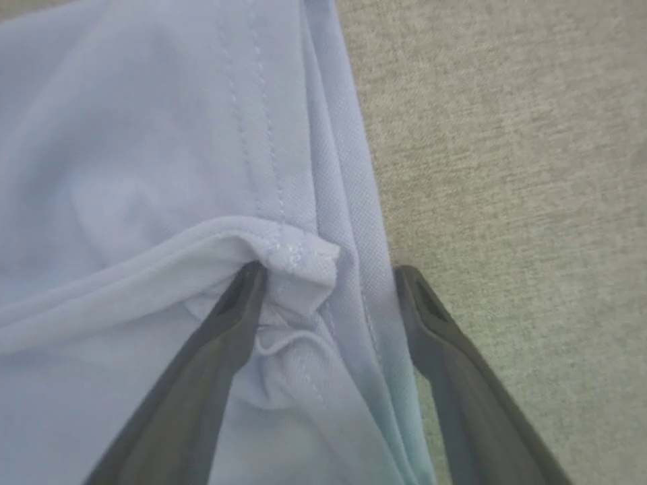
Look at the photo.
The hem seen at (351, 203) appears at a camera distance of 96 millimetres.
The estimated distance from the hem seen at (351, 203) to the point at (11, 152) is 108 millimetres.
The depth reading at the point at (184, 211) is 98 millimetres.
